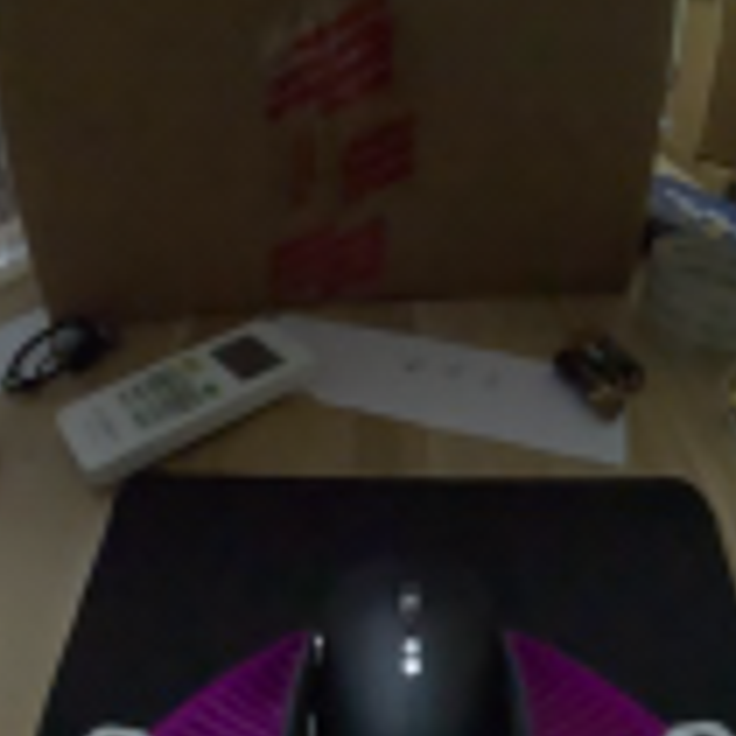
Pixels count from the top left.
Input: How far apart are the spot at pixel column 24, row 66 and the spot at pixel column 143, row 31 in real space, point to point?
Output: 2.9 inches
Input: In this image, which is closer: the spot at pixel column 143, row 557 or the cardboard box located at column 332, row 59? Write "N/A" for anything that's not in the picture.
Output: the spot at pixel column 143, row 557
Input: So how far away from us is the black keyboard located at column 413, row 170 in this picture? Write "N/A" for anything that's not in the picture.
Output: N/A
